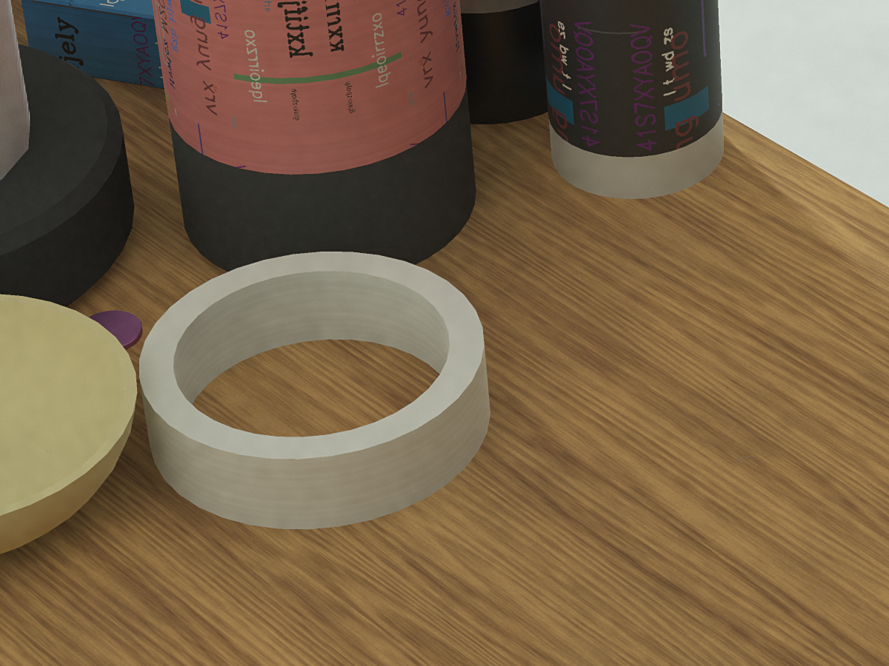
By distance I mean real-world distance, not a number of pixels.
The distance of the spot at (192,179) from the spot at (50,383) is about 3.4 inches.
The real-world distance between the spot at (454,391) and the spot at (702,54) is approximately 5.9 inches.
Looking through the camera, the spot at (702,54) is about 45.4 inches away.
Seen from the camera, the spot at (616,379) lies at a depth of 43.3 inches.
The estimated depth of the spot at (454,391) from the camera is 41.8 inches.
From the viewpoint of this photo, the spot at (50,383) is 43.2 inches away.
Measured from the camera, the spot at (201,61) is 43.8 inches away.
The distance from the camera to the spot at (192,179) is 45.2 inches.
